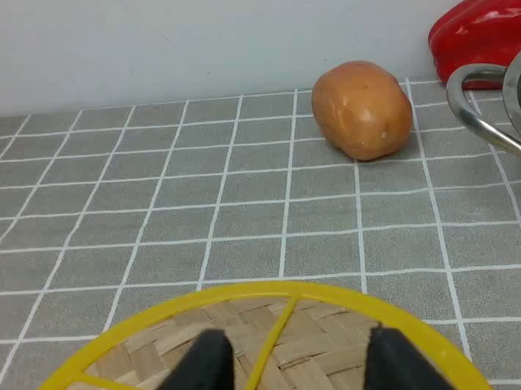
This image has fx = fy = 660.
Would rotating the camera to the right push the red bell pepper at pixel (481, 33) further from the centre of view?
no
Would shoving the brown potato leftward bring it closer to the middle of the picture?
yes
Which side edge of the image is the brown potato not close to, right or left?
left
